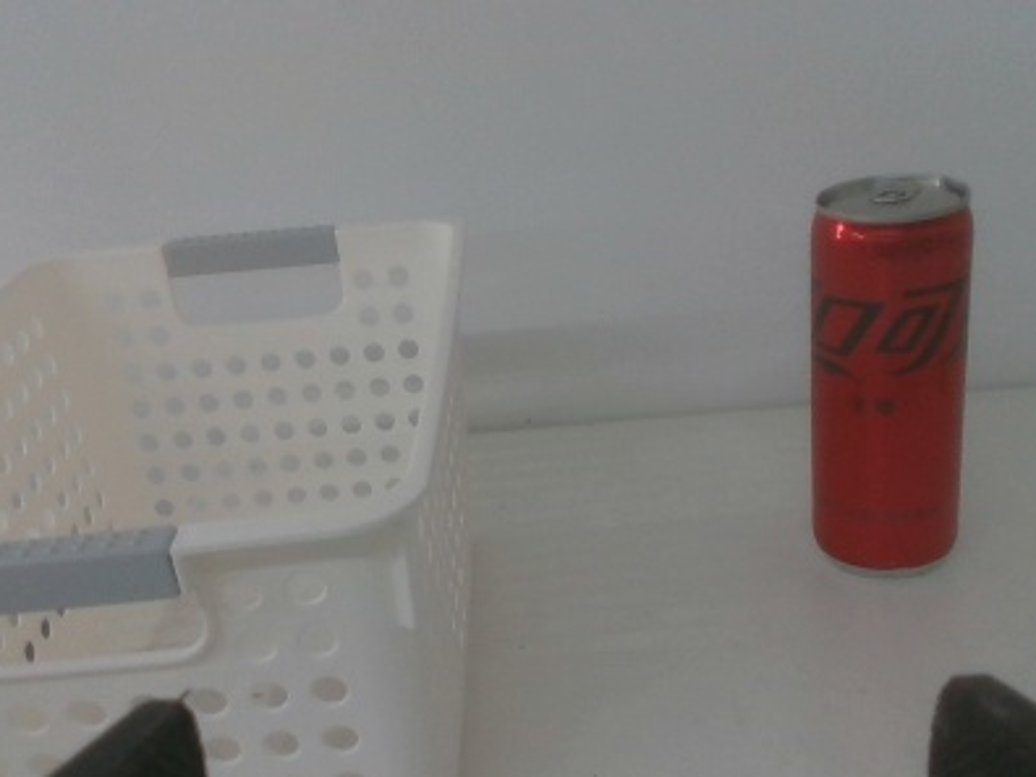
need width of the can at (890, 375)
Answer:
Edge to edge, the can at (890, 375) spans 5.1 cm.
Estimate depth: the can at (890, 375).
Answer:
The range from the camera to the can at (890, 375) is 41.0 cm.
